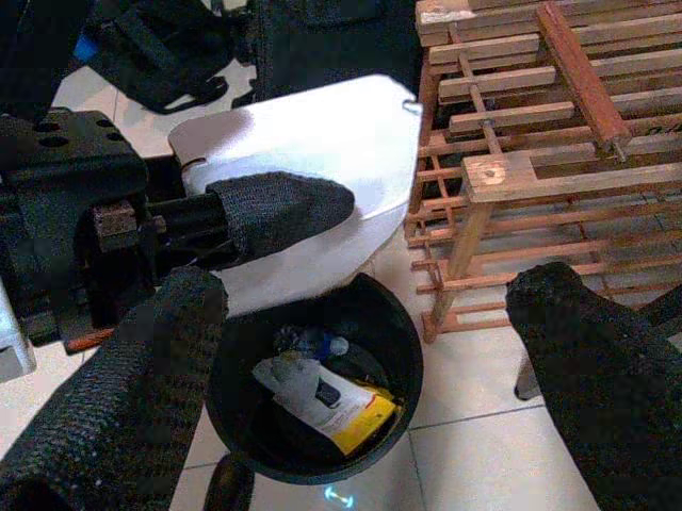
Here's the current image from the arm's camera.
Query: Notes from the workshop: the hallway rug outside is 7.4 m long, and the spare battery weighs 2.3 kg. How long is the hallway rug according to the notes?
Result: 7.4 m
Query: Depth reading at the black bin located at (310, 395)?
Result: Roughly 0.600 m.
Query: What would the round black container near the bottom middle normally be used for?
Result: It is normally used for holding rubbish.
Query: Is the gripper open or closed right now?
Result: It looks open
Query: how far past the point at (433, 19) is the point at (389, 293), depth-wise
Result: About 0.083 m further away.
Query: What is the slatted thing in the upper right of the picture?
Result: A wooden rack
